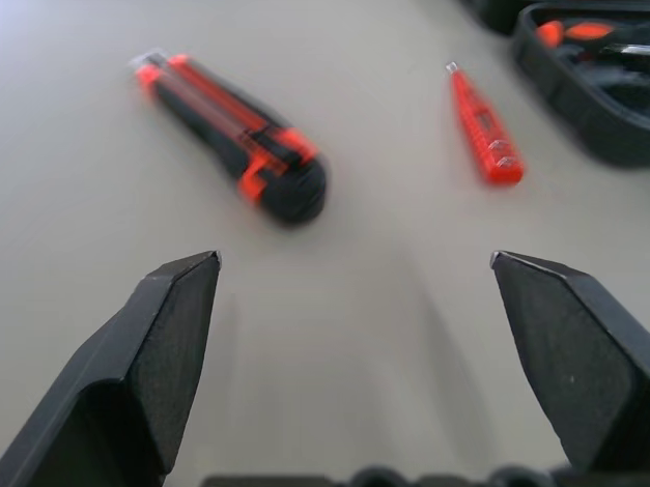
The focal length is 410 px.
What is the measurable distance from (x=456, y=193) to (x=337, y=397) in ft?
0.32

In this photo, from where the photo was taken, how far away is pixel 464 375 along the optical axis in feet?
0.39

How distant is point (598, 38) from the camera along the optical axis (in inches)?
8.85

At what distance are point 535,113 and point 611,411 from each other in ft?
0.59

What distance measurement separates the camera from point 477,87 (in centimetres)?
21.3

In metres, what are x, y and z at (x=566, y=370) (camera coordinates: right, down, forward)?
(0.044, 0.023, 0.073)

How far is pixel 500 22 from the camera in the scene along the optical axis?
24.8 cm

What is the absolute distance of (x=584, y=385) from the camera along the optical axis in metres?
0.07

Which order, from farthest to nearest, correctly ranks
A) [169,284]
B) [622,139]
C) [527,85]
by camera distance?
[527,85], [622,139], [169,284]

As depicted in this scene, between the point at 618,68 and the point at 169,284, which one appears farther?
the point at 618,68

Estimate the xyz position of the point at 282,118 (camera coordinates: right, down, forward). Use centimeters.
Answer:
(-1.9, -5.6, 18.1)

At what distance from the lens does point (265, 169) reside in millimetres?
143

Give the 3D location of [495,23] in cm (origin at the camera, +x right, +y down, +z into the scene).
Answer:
(10.5, -13.7, 25.0)

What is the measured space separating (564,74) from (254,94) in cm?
15.2

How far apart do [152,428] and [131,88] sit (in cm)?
17.2

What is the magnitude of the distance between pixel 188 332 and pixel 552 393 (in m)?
0.07

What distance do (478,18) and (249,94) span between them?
170 mm

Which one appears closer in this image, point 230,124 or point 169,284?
point 169,284

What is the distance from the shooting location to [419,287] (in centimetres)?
13.6

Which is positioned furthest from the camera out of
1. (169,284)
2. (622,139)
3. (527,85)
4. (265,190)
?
(527,85)

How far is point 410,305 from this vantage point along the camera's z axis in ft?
0.43

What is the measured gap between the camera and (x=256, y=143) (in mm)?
149
